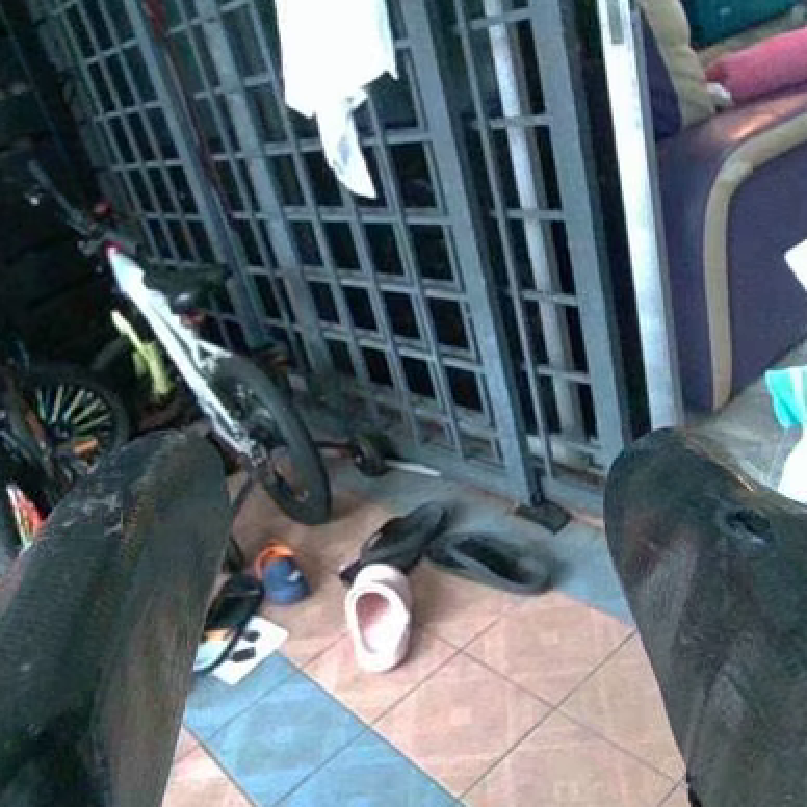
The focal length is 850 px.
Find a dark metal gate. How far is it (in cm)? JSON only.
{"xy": [375, 196], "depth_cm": 145.0}
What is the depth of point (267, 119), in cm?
162.0
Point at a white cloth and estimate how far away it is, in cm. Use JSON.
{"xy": [327, 21], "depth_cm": 121.9}
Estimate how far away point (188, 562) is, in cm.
8.8
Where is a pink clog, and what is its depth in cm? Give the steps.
Location: (379, 616)
Endpoints: (378, 564), (378, 672)
Apparent size = 672 - 564 = 108 px
Real size: about 16.7 cm
Depth = focal length * real size / apparent size = 850 * 16.7 / 108 = 131.4 cm
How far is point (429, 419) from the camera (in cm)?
160.3
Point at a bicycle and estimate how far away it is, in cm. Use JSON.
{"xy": [186, 369], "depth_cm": 176.3}
